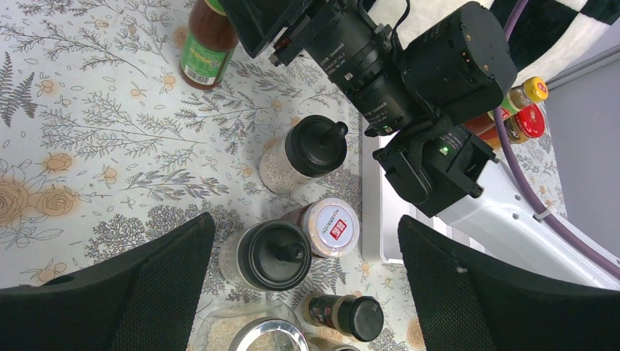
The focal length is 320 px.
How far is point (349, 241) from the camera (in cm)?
32.2
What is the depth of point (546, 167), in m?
0.738
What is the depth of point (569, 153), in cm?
81.1
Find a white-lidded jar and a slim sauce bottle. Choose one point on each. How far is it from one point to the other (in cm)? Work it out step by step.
White-lidded jar: at (328, 221), depth ≈ 31.7 cm
Slim sauce bottle: at (212, 40), depth ≈ 30.8 cm
Offset across the image ≈ 21.2 cm
Depth offset = 31.7 - 30.8 = 0.9 cm
Total distance = √(offset across the image² + depth offset²) = √(21.2² + 0.9²) = 21.2 cm
